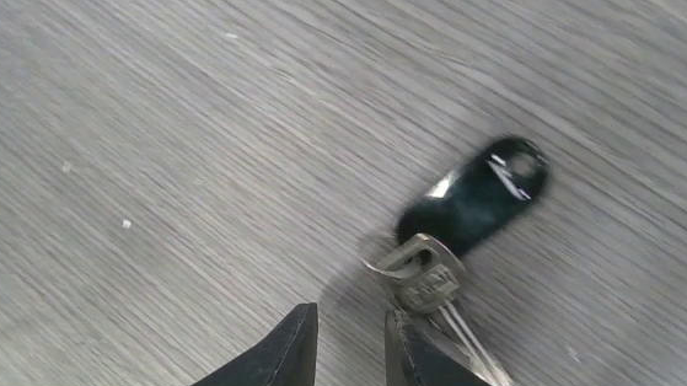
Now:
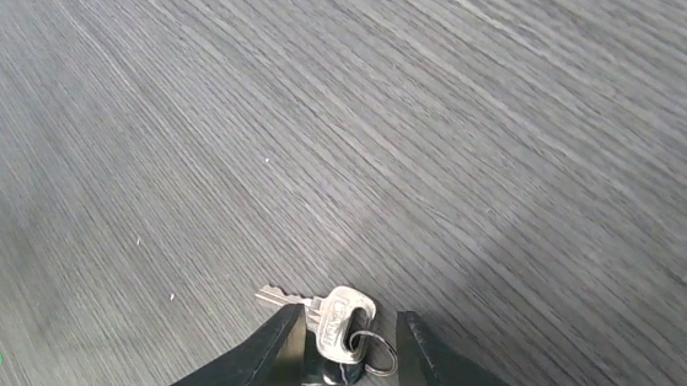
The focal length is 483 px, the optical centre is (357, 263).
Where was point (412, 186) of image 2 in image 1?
[416, 30]
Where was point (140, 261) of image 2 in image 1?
[73, 190]
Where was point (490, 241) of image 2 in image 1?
[513, 73]
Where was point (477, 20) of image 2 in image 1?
out of view
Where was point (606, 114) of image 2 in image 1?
out of view
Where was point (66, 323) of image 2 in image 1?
out of view
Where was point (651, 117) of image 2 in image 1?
out of view
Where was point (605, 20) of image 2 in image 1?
out of view
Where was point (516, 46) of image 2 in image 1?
out of view
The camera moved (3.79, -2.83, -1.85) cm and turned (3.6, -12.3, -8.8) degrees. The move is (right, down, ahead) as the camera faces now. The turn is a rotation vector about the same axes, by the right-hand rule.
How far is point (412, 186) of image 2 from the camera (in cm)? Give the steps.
Match in image 1: (416, 30)
Lens distortion: small
Corrected for the turn = (416, 30) rotated by (-3.6, 12.3, 8.8) degrees = (557, 74)
Disparity in x = 557 - 412 = 145 px
Pixels from centre = 557 - 357 = 200 px
Depth = (focal length × move right - pixels from centre × move ahead) / disparity = (483 × 3.79 - 200 × (-1.85)) / 145 = (1830.57 - (-370)) / 145 = 2200.57 / 145 = 15.2 cm
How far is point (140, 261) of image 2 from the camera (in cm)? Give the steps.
Match in image 1: (73, 190)
Lens distortion: small
Corrected for the turn = (73, 190) rotated by (-3.6, 12.3, 8.8) degrees = (211, 195)
Disparity in x = 211 - 140 = 71 px
Pixels from centre = 211 - 357 = -146 px
Depth = (focal length × move right - pixels from centre × move ahead) / disparity = (483 × 3.79 - (-146) × (-1.85)) / 71 = (1830.57 - 270.1) / 71 = 1560.47 / 71 = 22.0 cm
